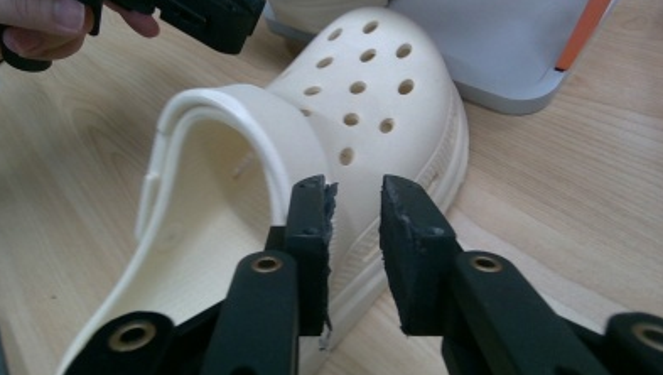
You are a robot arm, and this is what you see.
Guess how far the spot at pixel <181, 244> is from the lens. about 7.7 in
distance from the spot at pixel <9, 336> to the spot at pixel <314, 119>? about 9.4 in
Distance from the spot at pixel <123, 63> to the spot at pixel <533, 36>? about 13.7 in
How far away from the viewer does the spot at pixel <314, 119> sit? about 6.3 in
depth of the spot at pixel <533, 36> about 9.1 in
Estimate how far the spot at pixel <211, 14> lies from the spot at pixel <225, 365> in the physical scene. about 6.6 in
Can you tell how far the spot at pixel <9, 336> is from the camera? about 8.9 in
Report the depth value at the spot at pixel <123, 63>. about 13.7 in
